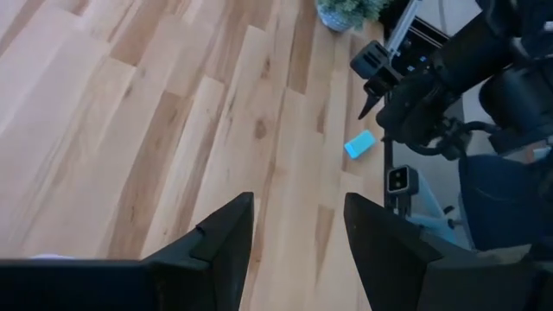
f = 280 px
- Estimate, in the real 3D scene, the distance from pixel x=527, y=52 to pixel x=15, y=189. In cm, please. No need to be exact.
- Estimated: 54 centimeters.
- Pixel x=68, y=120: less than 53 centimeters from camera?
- Yes.
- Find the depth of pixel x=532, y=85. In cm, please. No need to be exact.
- That's 28 centimeters.
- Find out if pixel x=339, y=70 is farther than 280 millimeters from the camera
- Yes.
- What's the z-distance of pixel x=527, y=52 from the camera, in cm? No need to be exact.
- 28 centimeters or so.
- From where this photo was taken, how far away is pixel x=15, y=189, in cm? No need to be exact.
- Maybe 29 centimeters.
